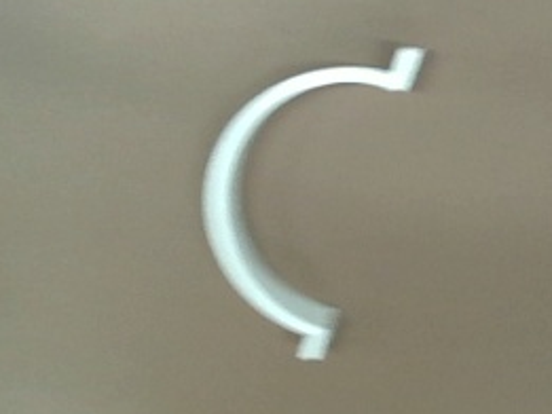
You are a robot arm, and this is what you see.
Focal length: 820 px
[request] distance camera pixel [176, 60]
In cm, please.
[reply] Looks like 49.6 centimetres.
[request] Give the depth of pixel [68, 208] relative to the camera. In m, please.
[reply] Depth: 0.539 metres.
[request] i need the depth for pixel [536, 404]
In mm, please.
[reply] 512 millimetres.
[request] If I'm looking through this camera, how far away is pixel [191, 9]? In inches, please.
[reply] 19.1 inches, roughly.
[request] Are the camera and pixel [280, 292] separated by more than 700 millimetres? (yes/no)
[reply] no
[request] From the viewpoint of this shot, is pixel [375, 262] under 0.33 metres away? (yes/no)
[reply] no
